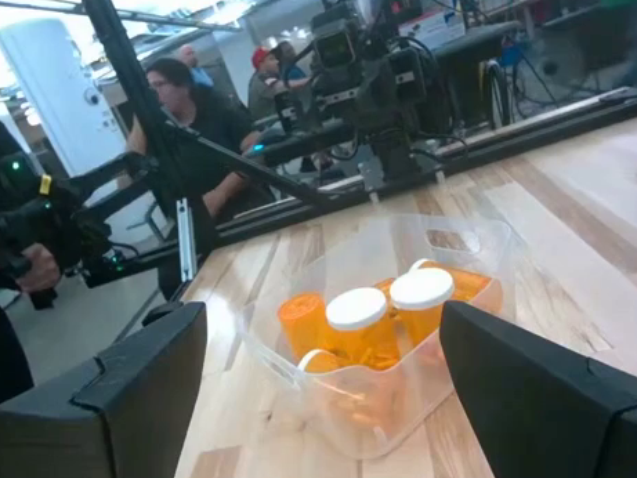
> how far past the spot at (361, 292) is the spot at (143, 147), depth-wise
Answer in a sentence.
That's about 40.5 cm.
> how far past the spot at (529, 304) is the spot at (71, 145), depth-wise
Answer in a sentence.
That's about 309.0 cm.
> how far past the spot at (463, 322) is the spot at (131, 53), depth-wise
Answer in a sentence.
That's about 59.9 cm.
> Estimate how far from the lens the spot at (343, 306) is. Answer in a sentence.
The depth is 33.1 cm.
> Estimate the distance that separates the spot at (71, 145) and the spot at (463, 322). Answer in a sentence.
My estimate is 401.3 cm.
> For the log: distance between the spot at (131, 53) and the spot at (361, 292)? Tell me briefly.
~59.1 cm
